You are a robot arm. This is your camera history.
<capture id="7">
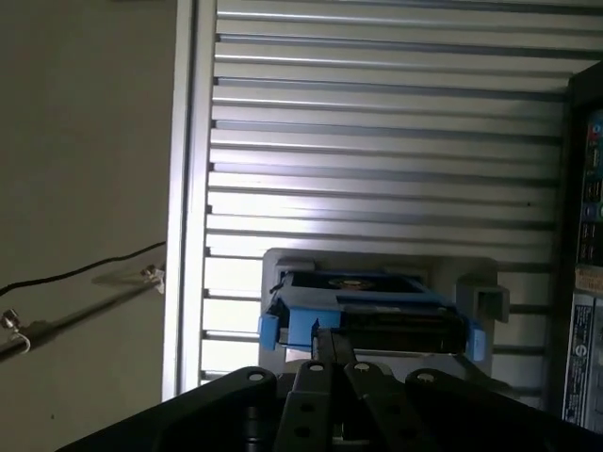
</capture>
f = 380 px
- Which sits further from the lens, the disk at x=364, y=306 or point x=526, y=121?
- Point x=526, y=121 is further away.
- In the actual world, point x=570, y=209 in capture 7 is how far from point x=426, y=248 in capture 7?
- Around 13.1 centimetres, point to point.
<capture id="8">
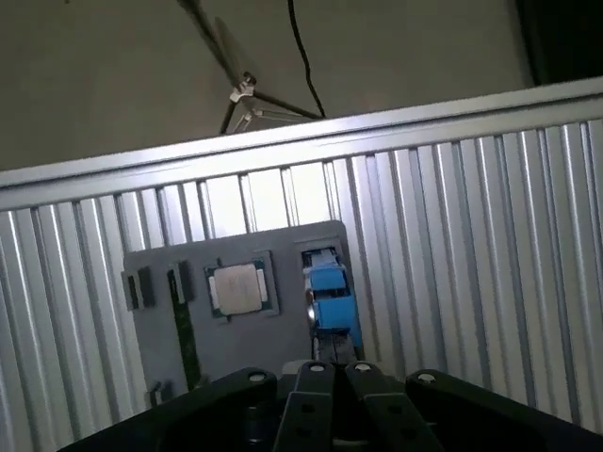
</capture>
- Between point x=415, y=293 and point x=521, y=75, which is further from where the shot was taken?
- Point x=521, y=75 is farther.
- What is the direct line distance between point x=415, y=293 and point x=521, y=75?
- Just about 108.8 centimetres.
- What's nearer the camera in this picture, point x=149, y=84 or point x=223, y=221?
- Point x=223, y=221 is the nearer one.
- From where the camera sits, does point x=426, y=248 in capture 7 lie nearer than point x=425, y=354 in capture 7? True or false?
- False.
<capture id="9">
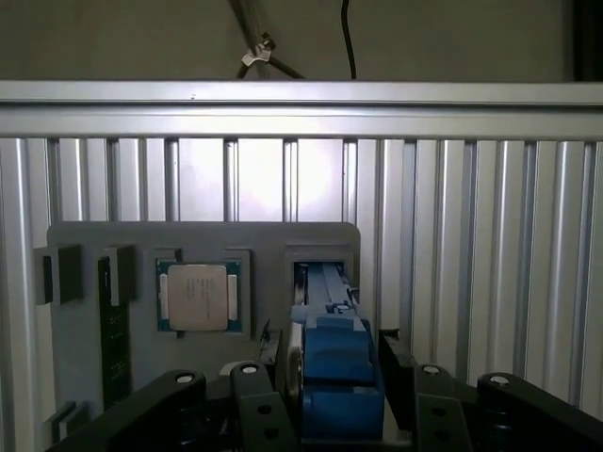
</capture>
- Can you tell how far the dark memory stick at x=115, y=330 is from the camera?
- I'd estimate 23.2 centimetres.
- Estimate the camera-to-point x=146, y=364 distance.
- It's 24.9 centimetres away.
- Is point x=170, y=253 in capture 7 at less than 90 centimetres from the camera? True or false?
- True.
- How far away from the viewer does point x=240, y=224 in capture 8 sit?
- It's roughly 34.6 centimetres from the lens.
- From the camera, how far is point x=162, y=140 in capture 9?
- The depth is 24.8 centimetres.
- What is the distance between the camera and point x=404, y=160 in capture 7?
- Approximately 34.4 centimetres.
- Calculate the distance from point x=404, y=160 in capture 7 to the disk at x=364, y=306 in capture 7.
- The distance is about 18.3 centimetres.
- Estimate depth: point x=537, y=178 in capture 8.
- It's roughly 34.5 centimetres from the lens.
